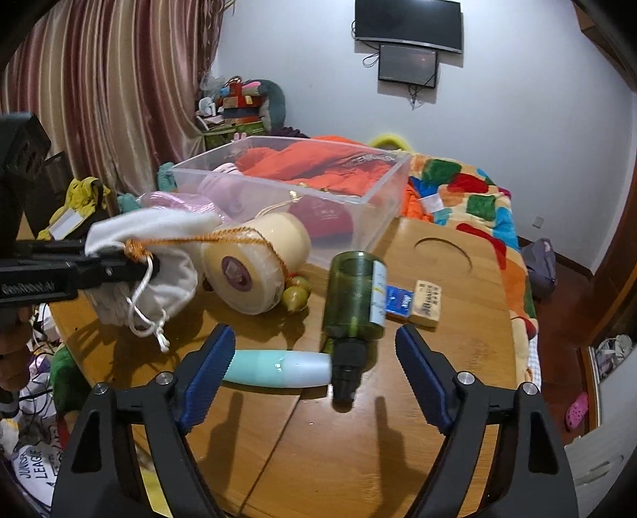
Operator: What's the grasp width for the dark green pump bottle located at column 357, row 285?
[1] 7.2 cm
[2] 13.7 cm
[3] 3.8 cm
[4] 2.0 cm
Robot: [3]
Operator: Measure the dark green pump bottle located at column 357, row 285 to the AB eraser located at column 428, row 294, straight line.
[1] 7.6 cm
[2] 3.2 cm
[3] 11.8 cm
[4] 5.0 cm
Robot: [1]
